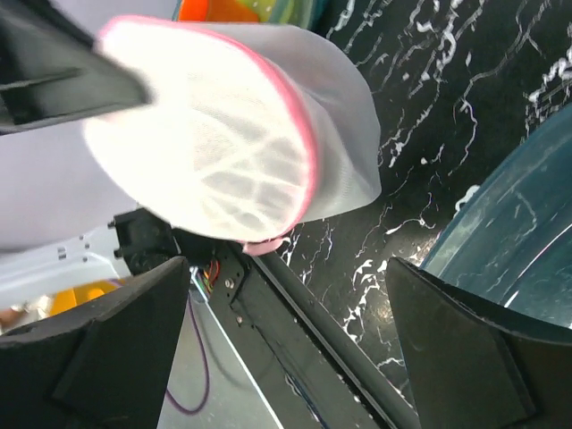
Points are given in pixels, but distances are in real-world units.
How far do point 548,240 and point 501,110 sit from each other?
111 millimetres

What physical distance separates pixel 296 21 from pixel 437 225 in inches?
11.91

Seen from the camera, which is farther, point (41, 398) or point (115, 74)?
point (115, 74)

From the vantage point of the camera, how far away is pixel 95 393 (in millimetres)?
77

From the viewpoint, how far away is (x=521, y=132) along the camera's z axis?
10.81 inches

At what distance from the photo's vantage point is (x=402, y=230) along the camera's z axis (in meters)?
0.342

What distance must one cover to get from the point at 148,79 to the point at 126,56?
0.016 m

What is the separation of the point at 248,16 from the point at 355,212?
304 mm

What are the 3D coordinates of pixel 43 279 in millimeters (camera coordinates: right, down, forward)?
(-293, 72, 411)

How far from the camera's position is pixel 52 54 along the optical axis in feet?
0.612

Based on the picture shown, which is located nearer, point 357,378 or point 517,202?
point 517,202

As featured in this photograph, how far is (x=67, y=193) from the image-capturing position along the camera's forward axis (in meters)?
0.697

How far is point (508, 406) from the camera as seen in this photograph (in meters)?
0.066

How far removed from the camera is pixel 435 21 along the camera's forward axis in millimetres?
329

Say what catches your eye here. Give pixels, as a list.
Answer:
- bag (215, 135)

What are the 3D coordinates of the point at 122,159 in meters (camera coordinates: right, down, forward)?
(-0.101, -0.036, 0.212)

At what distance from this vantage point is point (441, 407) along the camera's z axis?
9.4cm

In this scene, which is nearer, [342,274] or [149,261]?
[342,274]
